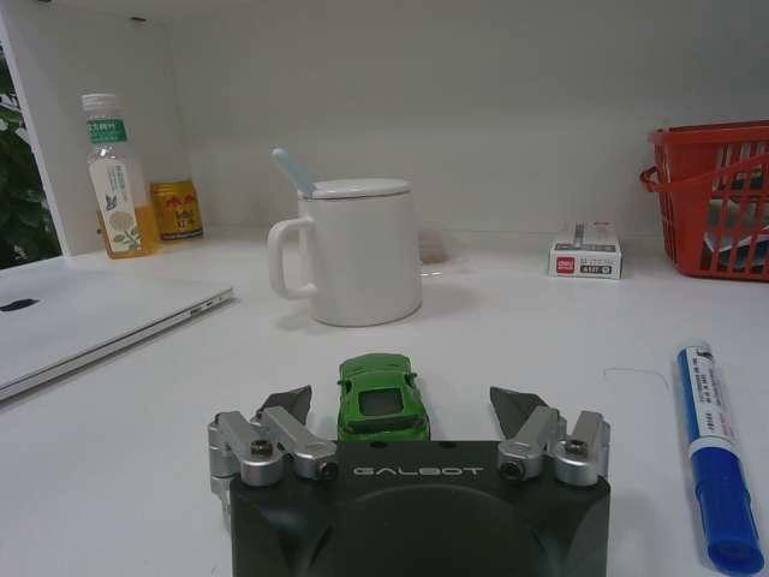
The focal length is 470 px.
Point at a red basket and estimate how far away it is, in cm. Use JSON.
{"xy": [709, 177], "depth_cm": 34.2}
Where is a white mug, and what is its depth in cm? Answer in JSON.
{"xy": [358, 243], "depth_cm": 31.7}
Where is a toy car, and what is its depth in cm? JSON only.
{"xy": [380, 403], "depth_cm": 20.0}
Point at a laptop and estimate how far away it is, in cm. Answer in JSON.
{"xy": [67, 315], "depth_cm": 36.7}
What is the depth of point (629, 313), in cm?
32.3
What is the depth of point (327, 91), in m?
0.656
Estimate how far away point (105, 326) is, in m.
0.340
